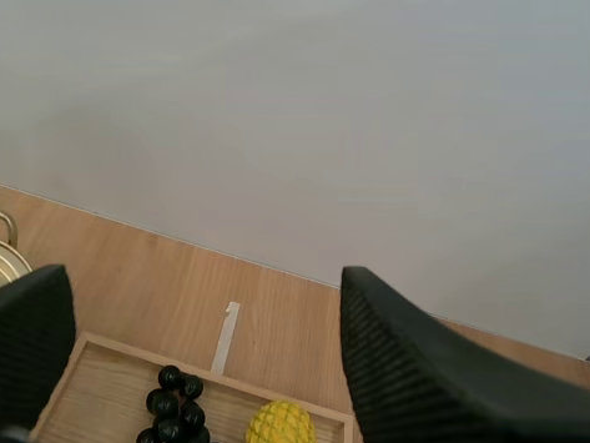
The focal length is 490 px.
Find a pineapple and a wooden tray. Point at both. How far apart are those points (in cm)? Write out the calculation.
Pineapple: at (281, 424), depth ≈ 37.7 cm
Wooden tray: at (96, 411), depth ≈ 40.6 cm
Gap across the image ≈ 15.5 cm
Depth gap = 40.6 − 37.7 = 2.9 cm
Straight-line distance = √(gap across the image² + depth gap²) = √(15.5² + 2.9²) = 15.8 cm
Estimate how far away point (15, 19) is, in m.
0.417
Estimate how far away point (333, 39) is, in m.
0.374
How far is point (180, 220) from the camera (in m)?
0.544
